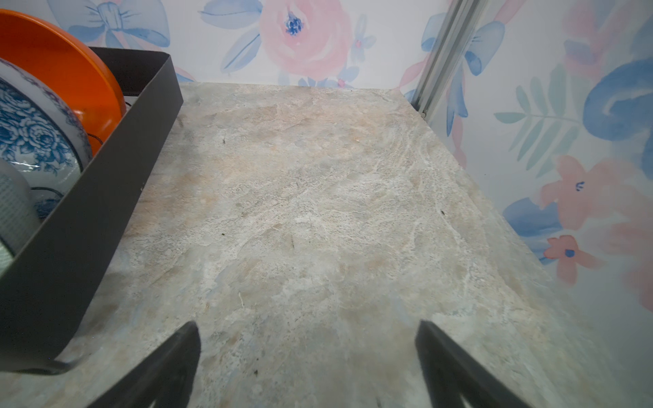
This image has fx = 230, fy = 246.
| end effector tip to the blue flowered bowl at 44,140 distance | 27.5 cm |
| offset from gripper axis to the dish rack at 51,279 | 13.6 cm left, 0.3 cm up |
| Up or down in image to aim the jaws at the orange geometric bowl at 96,98 | up |
| the dish rack at 51,279 forward distance from tips along the approach axis | 2.6 cm |
